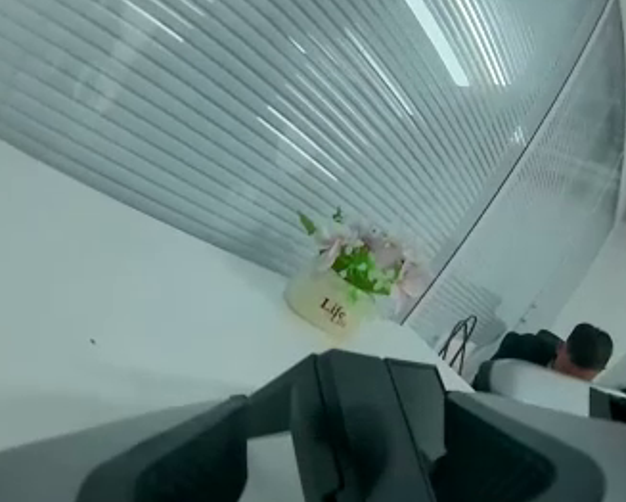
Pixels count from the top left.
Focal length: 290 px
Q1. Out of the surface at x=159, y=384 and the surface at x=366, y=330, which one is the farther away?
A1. The surface at x=366, y=330.

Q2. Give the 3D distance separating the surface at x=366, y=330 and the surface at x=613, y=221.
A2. 2967 millimetres.

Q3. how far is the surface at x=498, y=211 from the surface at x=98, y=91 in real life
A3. 966 millimetres.

